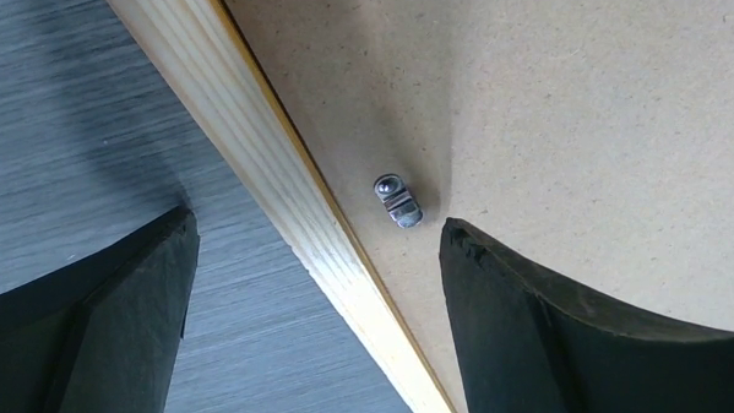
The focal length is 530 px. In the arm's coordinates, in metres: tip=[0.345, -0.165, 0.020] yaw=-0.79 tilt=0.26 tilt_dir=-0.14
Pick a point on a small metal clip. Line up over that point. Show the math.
Small metal clip: pixel (389, 188)
Going straight down, the gripper lands at: (314, 224)
Offset right in the image ~ 0.021 m
Offset up in the image ~ 0.009 m
Image right, in the arm's axes = (cos(yaw), sin(yaw)) = (cos(-0.79), sin(-0.79)) = (0.704, -0.710)
Image up, in the arm's axes = (-sin(yaw), cos(yaw)) = (0.710, 0.704)
Move = offset right * image right + offset up * image up = 0.021 * (0.704, -0.710) + 0.009 * (0.710, 0.704) = (0.021, -0.009) m
New position = tip + move = (0.345, -0.165) + (0.021, -0.009) = (0.366, -0.174) m
Length of the move = sqrt(0.021**2 + (-0.009)**2) = 0.023 m
Lined up before the move (within 0.02 m)? 0.023 >= 0.02, so no
